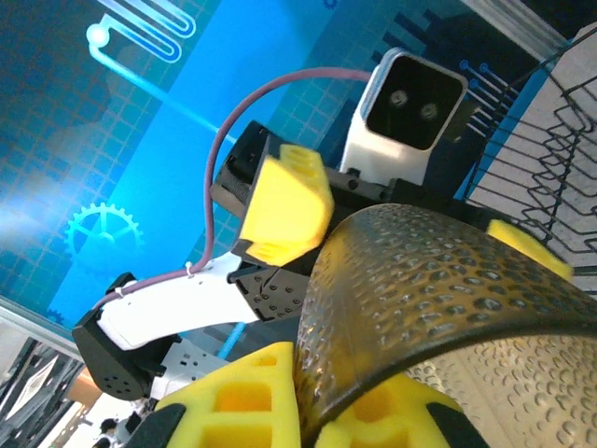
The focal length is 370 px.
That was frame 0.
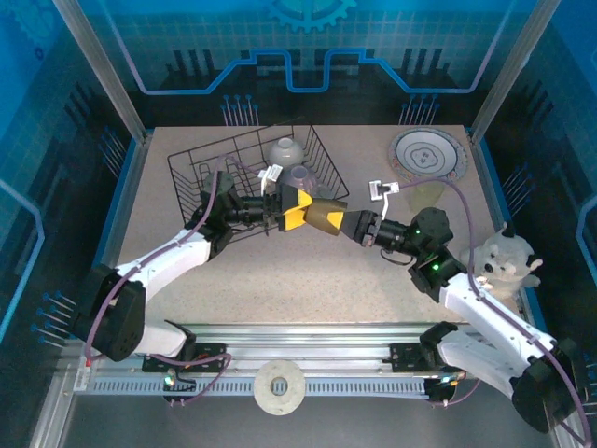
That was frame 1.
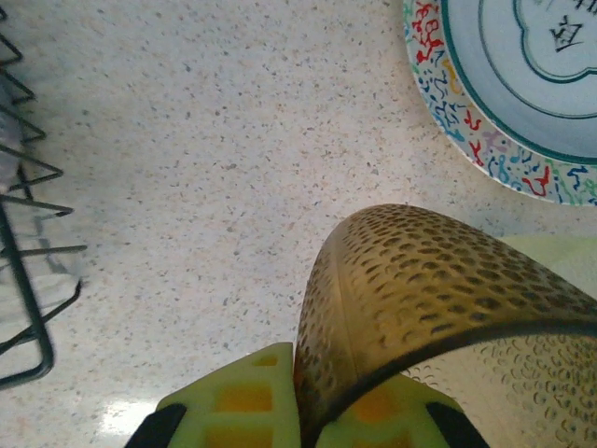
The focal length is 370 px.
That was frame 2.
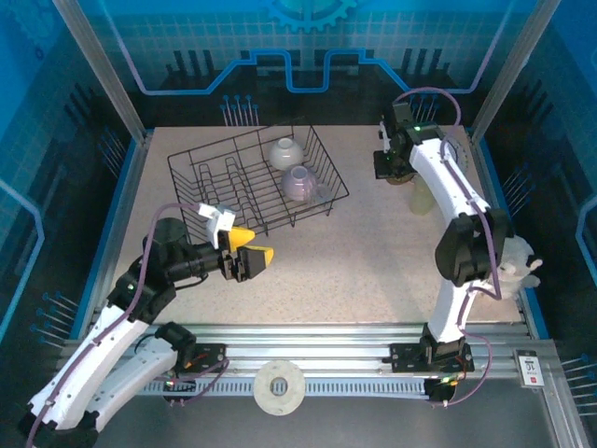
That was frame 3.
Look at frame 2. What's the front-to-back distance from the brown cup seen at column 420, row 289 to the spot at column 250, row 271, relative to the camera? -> around 198 mm
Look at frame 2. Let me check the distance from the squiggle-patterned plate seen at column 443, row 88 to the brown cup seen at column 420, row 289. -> around 217 mm
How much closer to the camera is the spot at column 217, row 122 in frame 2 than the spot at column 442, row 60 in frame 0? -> 485 mm
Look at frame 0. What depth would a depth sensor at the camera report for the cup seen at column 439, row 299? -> around 59 mm
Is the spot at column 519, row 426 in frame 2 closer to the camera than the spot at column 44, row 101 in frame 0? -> yes
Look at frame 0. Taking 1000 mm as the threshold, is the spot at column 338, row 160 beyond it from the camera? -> no
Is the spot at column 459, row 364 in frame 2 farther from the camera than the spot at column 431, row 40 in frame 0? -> no
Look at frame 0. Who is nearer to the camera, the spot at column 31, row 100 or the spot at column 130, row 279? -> the spot at column 130, row 279
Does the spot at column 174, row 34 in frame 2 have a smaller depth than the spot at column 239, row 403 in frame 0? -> no
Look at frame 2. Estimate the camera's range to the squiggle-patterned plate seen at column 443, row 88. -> around 240 mm
